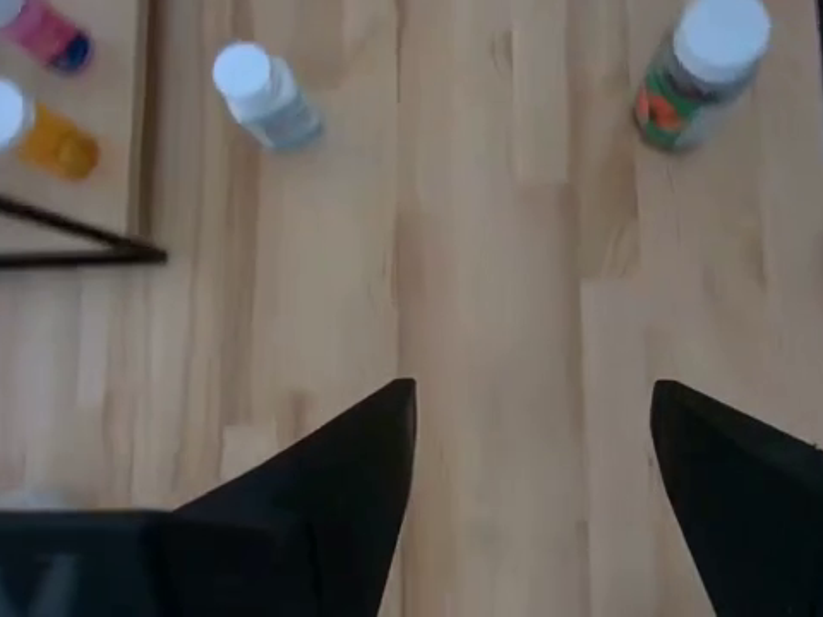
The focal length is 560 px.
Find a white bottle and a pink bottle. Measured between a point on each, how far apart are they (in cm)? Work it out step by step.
White bottle: pixel (270, 105), depth ≈ 37.5 cm
Pink bottle: pixel (48, 35), depth ≈ 37.5 cm
Difference across the image ≈ 15.9 cm
Depth difference = 37.5 − 37.5 = 0.0 cm
Distance = √(difference across the image² + depth difference²) = √(15.9² + 0.0²) = 15.9 cm
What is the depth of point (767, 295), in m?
0.416
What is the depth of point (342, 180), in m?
0.438
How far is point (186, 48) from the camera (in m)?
0.456
